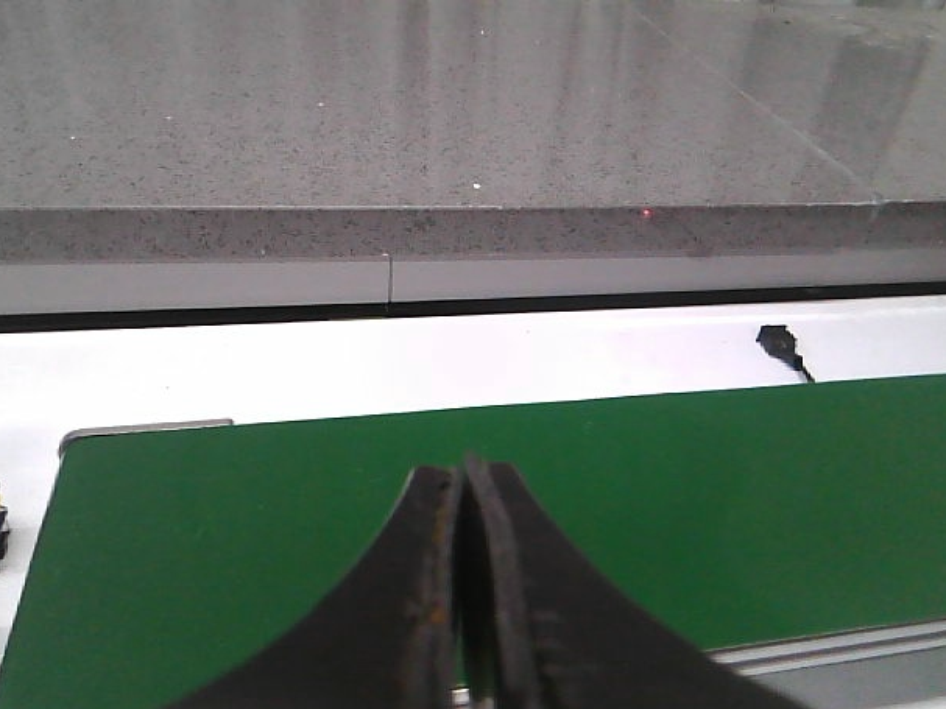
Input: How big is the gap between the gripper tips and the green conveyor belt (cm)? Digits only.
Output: 30
